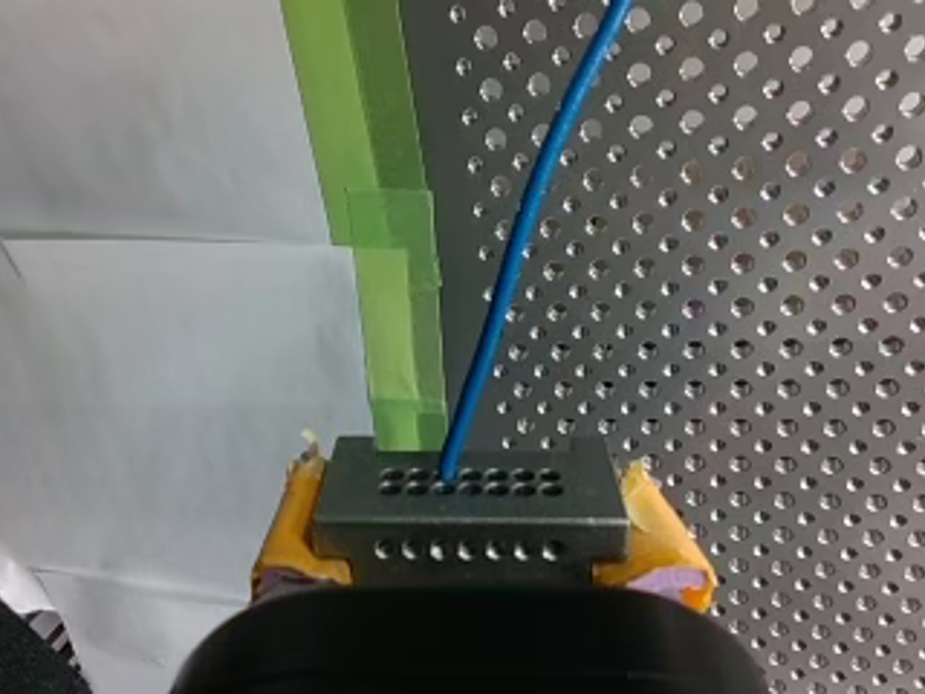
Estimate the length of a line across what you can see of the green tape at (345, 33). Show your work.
Actual span ≈ 4.9 cm
Opposite edges: (333, 229), (433, 212)
Span in pixels = √((433 − 333)² + (229 − 212)²) = 101 px
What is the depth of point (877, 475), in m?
0.400
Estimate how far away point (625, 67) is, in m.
0.345
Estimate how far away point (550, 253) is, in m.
0.386
